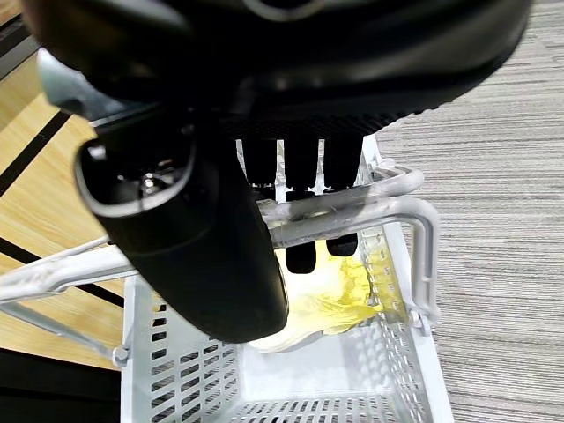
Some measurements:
Please tell me the depth of the spot at column 515, row 61 as seen from the camera. Tell me briefly.
=> Approximately 38.2 inches.
Can you estimate how far the spot at column 216, row 180 is from the spot at column 150, row 331? Tell me briefly.
=> 10.5 inches
Please report the distance between the lens and the spot at column 457, row 227. Answer in a sentence.
=> It's 25.9 inches away.
depth from camera for the spot at column 216, row 180
Answer in a sentence.
=> That's 2.4 inches.
What's the camera's distance to the spot at column 150, row 331? Tell me briefly.
=> 10.5 inches, roughly.
Between the spot at column 364, row 382 and the spot at column 472, row 311, which is further from where the shot was taken? Answer in a sentence.
=> The spot at column 472, row 311 is the more distant one.
So how far away from us is the spot at column 190, row 217 in this picture? Answer in a sentence.
=> It's 2.3 inches away.
